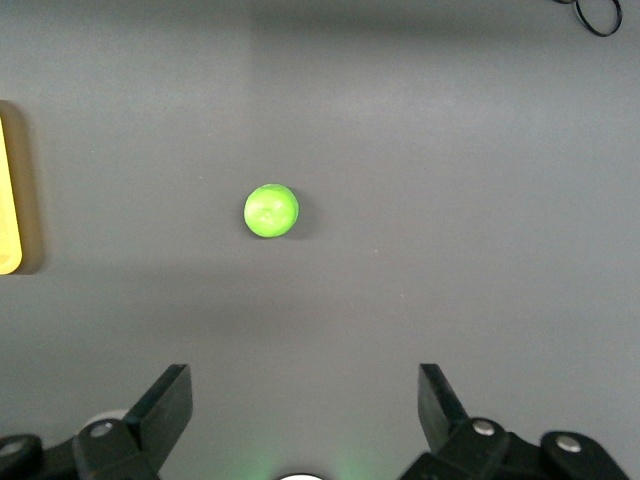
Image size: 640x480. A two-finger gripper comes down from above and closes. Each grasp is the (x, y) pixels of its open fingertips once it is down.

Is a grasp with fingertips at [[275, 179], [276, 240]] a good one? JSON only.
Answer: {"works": true}

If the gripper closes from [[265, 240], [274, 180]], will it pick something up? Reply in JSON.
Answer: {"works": true}

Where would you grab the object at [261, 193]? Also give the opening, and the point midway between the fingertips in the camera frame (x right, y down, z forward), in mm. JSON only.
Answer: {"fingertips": [[248, 188], [295, 231]], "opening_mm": 90, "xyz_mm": [-71, -45, 553]}

